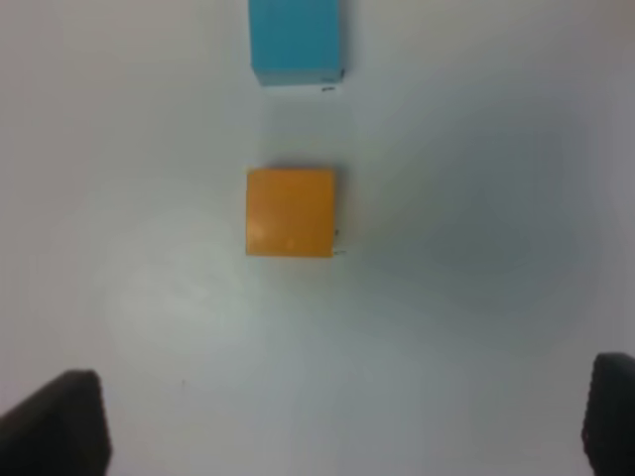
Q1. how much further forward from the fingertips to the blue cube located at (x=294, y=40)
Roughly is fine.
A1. It's 195mm.

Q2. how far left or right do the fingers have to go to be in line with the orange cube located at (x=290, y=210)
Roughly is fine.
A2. Should be 11mm left.

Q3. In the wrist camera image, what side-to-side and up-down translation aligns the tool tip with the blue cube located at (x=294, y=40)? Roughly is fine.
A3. Move 8mm left and 50mm up to align with the blue cube located at (x=294, y=40).

